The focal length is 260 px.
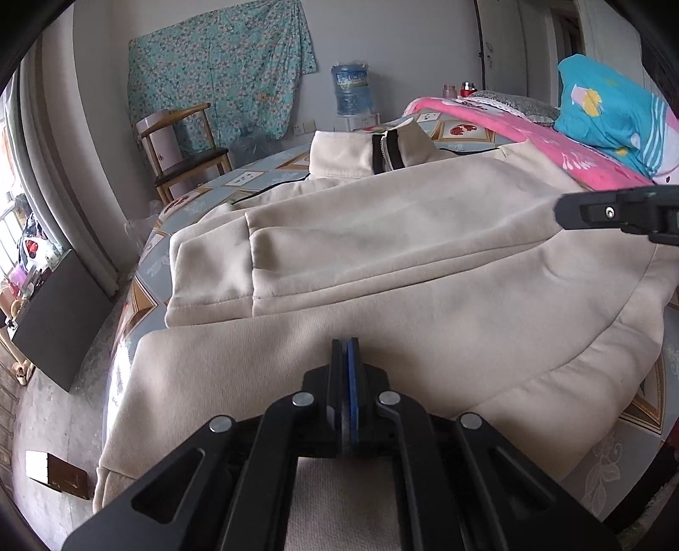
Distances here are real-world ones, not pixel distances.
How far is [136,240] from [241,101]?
1.125 meters

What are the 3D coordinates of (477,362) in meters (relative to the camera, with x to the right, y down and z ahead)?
(0.069, 0.039, 0.112)

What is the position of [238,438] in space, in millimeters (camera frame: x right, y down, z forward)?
(-31, 47, 64)

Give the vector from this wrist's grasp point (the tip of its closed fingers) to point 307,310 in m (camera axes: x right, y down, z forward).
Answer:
(-0.017, -0.020, 0.010)

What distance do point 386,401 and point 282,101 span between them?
1918mm

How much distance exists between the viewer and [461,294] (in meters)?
0.141

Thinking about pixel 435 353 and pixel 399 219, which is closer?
pixel 435 353

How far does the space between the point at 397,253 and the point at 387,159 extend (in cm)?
17.1

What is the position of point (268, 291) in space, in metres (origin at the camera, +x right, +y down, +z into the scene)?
(-0.044, 0.005, 0.157)

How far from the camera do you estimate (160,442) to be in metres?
0.083

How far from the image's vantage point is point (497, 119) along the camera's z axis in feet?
1.421

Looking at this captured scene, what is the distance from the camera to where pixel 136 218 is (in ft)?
3.751

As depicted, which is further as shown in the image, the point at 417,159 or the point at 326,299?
the point at 417,159

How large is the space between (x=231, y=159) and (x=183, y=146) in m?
0.399

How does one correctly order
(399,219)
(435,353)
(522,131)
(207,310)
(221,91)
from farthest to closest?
1. (221,91)
2. (522,131)
3. (399,219)
4. (207,310)
5. (435,353)

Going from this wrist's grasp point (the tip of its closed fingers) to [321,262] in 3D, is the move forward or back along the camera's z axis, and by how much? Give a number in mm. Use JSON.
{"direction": "forward", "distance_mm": 49}

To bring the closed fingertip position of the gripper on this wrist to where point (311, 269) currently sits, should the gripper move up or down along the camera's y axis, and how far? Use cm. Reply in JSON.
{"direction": "up", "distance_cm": 4.5}

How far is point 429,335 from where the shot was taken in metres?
0.128

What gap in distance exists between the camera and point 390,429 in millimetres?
68

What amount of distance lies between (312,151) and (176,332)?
0.894 ft

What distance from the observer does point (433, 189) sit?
0.242 meters

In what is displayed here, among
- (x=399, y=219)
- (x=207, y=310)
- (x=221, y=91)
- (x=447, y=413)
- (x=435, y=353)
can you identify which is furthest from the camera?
(x=221, y=91)

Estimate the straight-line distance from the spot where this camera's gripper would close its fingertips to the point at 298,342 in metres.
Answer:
0.022

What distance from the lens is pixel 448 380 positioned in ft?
0.360

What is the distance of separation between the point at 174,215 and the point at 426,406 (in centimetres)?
43.7

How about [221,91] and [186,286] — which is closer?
[186,286]

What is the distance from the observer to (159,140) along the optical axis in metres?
1.115
